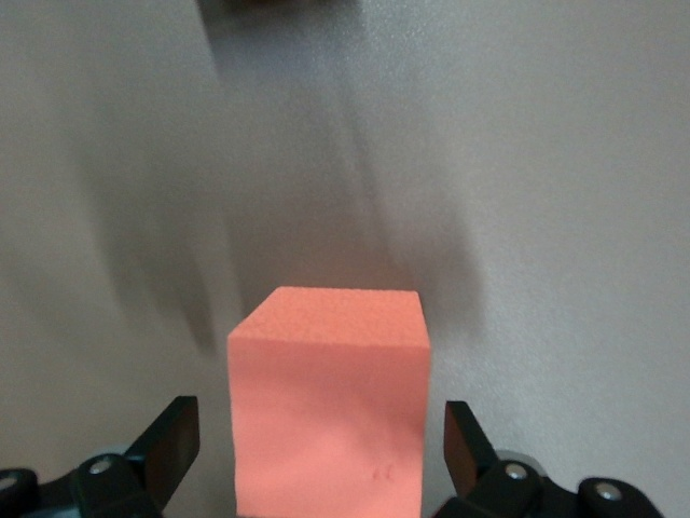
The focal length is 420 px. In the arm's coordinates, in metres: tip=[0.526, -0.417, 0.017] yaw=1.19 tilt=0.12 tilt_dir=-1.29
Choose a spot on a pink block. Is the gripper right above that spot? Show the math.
Pink block: pixel (329, 364)
Going straight down, the gripper lands at: (322, 421)
Offset right in the image ~ 0.009 m
Offset up in the image ~ 0.039 m
Image right, in the arm's axes = (cos(yaw), sin(yaw)) = (cos(1.19), sin(1.19)) = (0.372, 0.928)
Image up, in the arm's axes = (-sin(yaw), cos(yaw)) = (-0.928, 0.372)
Move = offset right * image right + offset up * image up = 0.009 * (0.372, 0.928) + 0.039 * (-0.928, 0.372) = (-0.033, 0.023) m
New position = tip + move = (0.526, -0.417) + (-0.033, 0.023) = (0.493, -0.394) m
Distance to move = sqrt((-0.033)**2 + 0.023**2) = 0.040 m
Lined up (within 0.02 m)? 0.040 >= 0.02, so no
